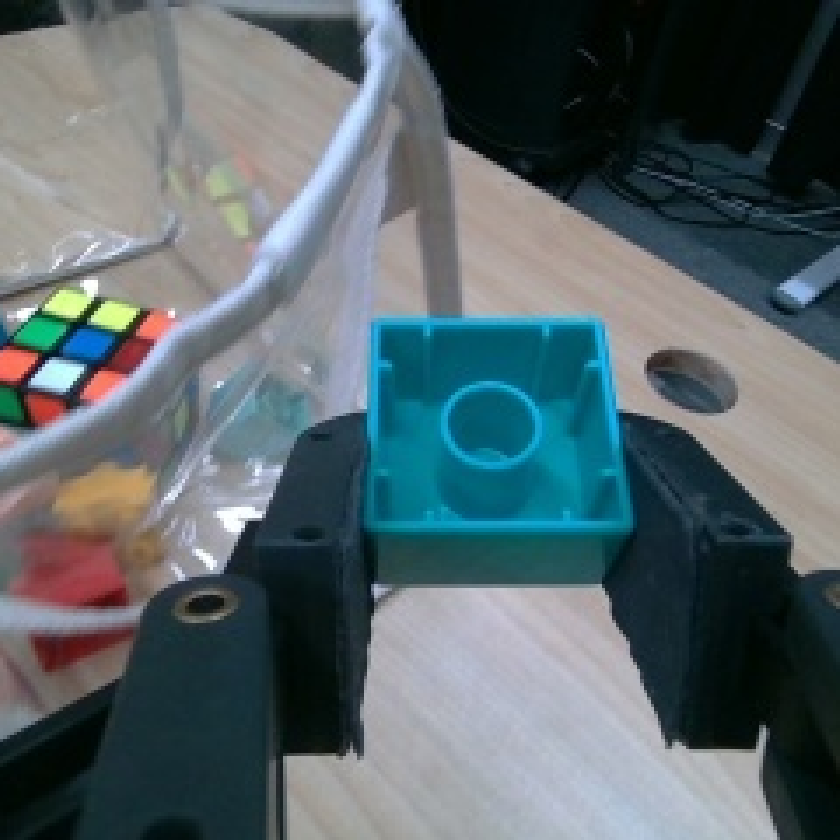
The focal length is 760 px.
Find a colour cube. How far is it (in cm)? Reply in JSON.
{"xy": [75, 351], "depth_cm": 27.2}
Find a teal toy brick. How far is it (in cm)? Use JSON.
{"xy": [495, 481], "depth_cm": 8.8}
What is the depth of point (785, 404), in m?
0.399
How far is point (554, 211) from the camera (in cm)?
49.8
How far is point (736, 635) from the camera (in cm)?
7.1
